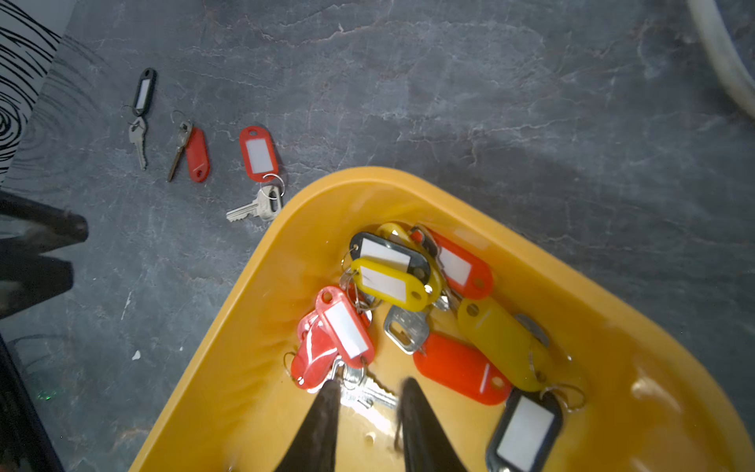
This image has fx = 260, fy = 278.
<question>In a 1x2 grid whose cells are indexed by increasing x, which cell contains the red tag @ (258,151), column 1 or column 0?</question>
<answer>column 0</answer>
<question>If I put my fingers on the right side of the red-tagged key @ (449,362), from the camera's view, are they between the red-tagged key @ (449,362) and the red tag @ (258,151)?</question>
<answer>no</answer>
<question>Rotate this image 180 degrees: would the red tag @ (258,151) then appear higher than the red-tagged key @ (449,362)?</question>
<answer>no</answer>
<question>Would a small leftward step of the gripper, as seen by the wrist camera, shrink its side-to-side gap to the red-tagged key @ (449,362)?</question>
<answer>no</answer>
